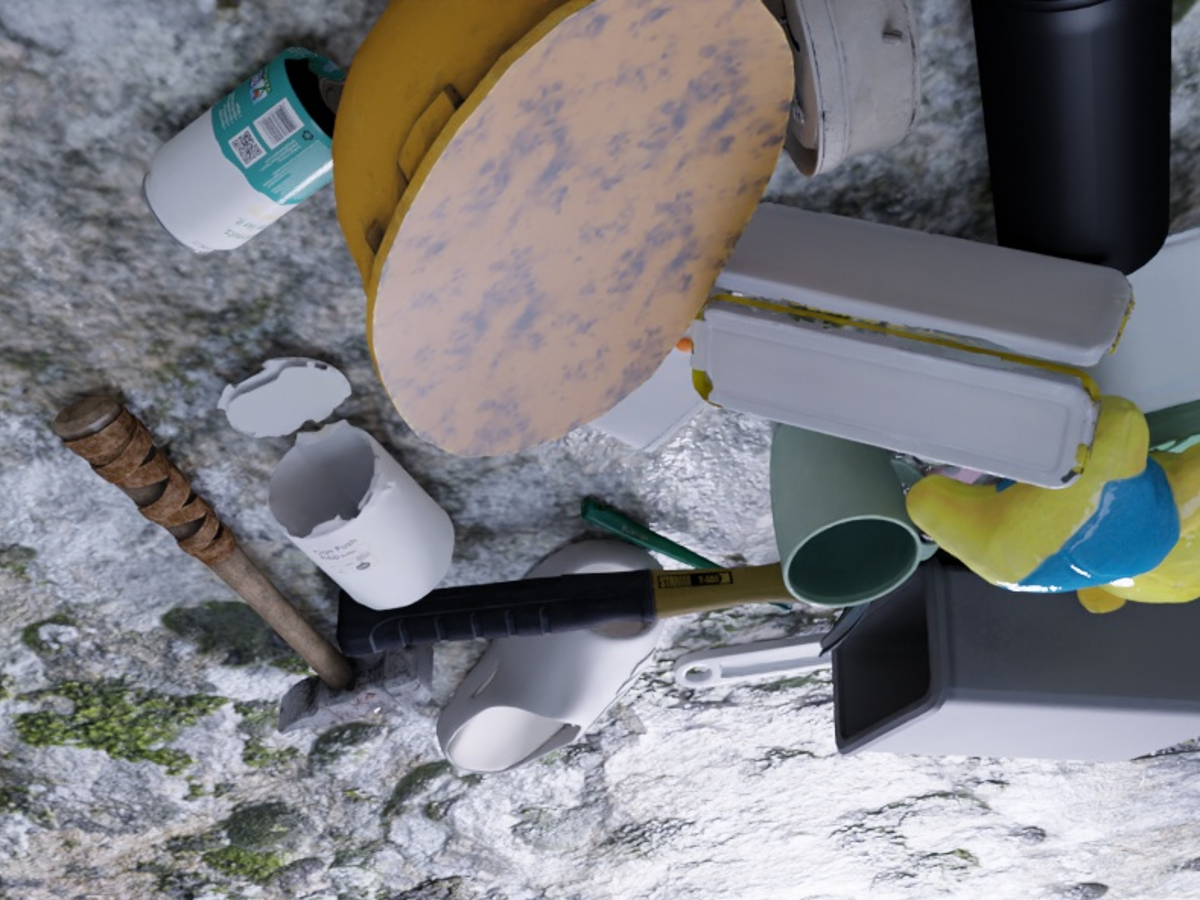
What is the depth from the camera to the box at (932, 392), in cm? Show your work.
Opposite edges: (693, 325), (1097, 414)
Actual span across the view ~ 20.5 cm
Span in the image = sqrt((1097 - 693)**2 + (414 - 325)**2) = 414 px
Focal length ~ 1400 px
Depth = focal length * actual span / span in the image = 1400 * 20.5 / 414 = 69.3 cm
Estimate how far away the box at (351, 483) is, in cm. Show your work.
Opposite edges: (255, 374), (423, 598)
Actual span across the view ~ 16.0 cm
Span in the image = sqrt((423 - 255)**2 + (598 - 374)**2) = 280 px
Depth = focal length * actual span / span in the image = 1400 * 16.0 / 280 = 80.0 cm
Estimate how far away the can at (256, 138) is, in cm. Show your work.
Opposite edges: (156, 216), (344, 74)
Actual span across the view ~ 10.8 cm
Span in the image = sqrt((344 - 156)**2 + (216 - 74)**2) = 236 px
Depth = focal length * actual span / span in the image = 1400 * 10.8 / 236 = 64.1 cm
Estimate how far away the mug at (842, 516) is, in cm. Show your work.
Opposite edges: (840, 438), (840, 607)
Actual span across the view ~ 10.3 cm
Span in the image = 607 - 438 = 169 px
Depth = focal length * actual span / span in the image = 1400 * 10.3 / 169 = 85.3 cm
